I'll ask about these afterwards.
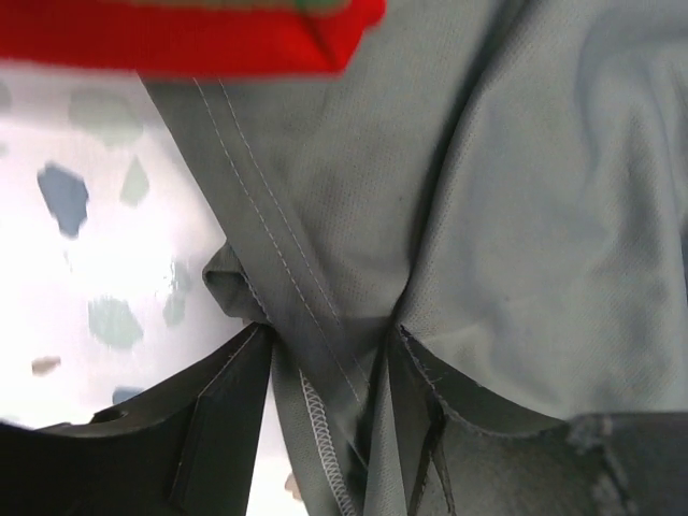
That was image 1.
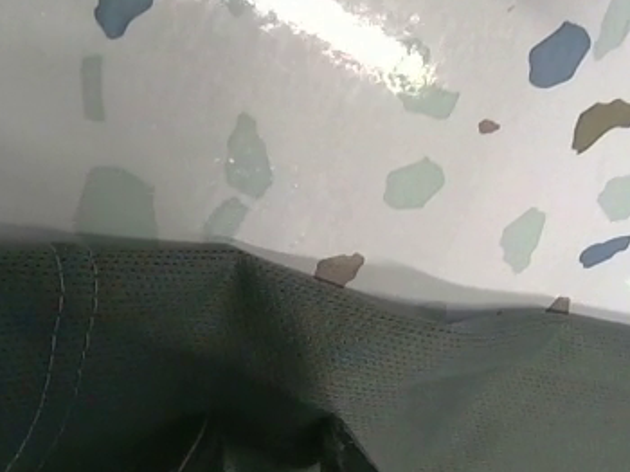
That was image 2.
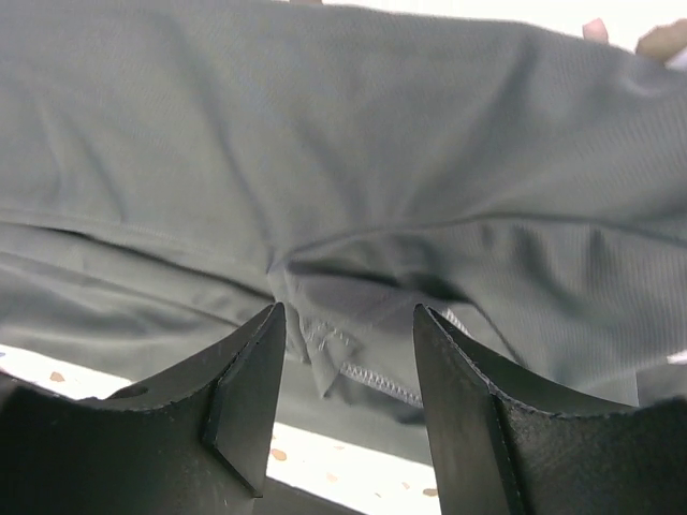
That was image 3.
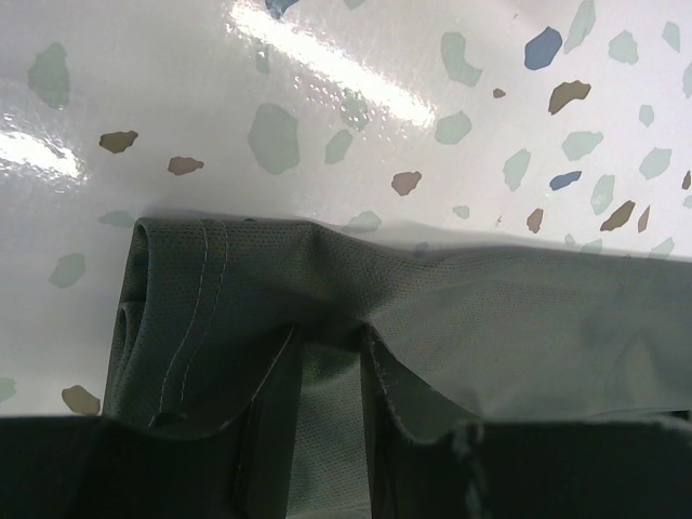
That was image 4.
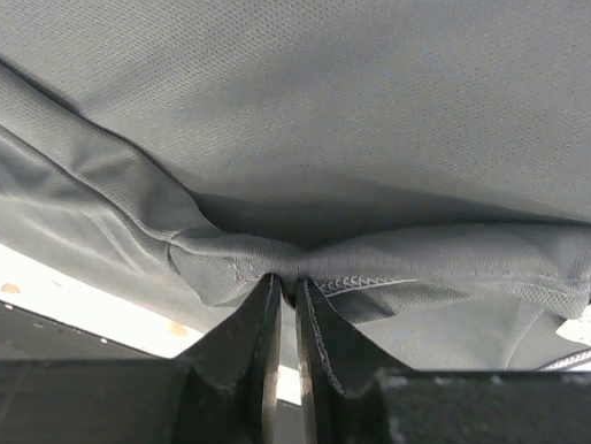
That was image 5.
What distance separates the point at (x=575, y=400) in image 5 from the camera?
About 0.032 meters from the camera.

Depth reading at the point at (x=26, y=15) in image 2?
Around 0.109 meters.

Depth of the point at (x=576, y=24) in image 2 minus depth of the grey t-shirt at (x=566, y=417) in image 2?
I'd say -0.042 meters.

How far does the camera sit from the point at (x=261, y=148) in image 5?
The depth is 0.161 meters.

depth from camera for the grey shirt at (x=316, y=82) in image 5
Roughly 0.139 meters from the viewpoint.

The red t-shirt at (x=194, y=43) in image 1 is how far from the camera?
Approximately 0.073 meters.

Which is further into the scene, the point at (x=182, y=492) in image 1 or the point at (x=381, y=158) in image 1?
That's the point at (x=381, y=158) in image 1.

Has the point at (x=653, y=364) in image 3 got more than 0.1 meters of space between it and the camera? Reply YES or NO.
YES

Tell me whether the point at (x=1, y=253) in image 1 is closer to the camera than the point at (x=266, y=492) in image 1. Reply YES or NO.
YES

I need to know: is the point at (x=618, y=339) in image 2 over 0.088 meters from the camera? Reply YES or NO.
YES

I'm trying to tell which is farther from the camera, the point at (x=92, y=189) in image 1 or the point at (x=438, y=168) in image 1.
It's the point at (x=438, y=168) in image 1.

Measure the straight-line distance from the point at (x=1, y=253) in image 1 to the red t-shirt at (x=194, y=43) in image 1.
They're about 0.100 meters apart.

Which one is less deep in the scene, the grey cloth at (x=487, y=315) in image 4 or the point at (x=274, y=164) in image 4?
Pretty sure it's the point at (x=274, y=164) in image 4.

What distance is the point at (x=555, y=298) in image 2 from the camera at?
Roughly 0.176 meters.

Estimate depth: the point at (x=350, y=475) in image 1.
The camera is 0.179 meters from the point at (x=350, y=475) in image 1.

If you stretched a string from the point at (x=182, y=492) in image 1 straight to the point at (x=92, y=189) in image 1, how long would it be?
I'd say 0.097 meters.

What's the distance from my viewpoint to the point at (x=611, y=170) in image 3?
About 0.145 meters.

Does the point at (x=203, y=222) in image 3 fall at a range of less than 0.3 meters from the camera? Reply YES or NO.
YES

